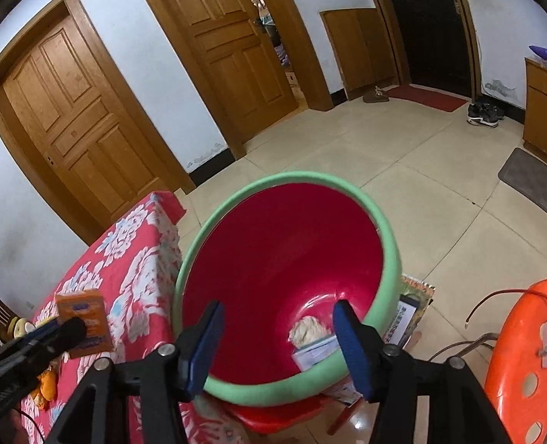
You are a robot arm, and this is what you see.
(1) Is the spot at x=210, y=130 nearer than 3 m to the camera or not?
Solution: yes
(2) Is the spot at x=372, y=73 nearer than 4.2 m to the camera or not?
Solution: yes
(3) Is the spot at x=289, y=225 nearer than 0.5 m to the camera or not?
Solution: yes
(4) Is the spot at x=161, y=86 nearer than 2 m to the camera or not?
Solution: yes
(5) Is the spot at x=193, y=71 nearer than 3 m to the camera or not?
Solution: yes
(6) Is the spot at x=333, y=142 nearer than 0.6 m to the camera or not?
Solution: no
